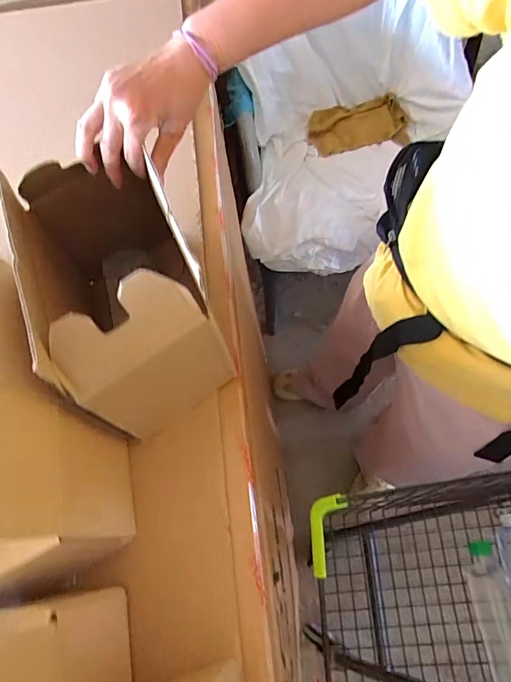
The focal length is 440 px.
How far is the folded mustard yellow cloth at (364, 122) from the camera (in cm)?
111.2
